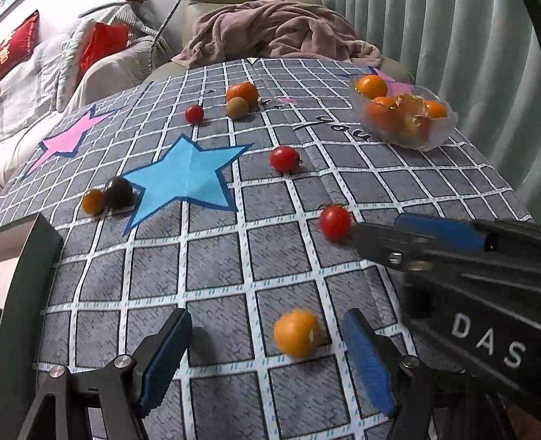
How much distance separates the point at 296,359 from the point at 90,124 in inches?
18.66

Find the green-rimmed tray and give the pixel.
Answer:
(35,293)

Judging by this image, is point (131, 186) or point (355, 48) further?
point (355, 48)

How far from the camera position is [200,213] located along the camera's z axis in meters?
0.17

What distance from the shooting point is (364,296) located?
0.409 ft

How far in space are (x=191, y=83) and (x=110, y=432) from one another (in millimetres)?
475

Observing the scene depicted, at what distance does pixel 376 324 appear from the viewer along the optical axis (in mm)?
113

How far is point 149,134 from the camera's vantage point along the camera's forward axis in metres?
0.26

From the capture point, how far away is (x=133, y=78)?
2.229 feet

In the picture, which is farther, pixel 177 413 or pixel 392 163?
pixel 392 163

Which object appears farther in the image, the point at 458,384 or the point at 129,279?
the point at 129,279

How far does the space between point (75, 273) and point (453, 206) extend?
12.09 inches

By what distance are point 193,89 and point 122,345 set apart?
0.39 metres

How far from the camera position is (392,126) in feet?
0.68

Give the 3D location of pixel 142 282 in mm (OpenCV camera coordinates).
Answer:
(-79, 37, 135)

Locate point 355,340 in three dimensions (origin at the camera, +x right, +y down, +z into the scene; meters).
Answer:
(0.037, 0.051, 0.093)

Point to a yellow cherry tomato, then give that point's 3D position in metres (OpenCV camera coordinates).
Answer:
(298, 333), at (0.012, 0.049, 0.099)

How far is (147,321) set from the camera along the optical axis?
118 mm

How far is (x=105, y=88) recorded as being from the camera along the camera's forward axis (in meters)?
0.64
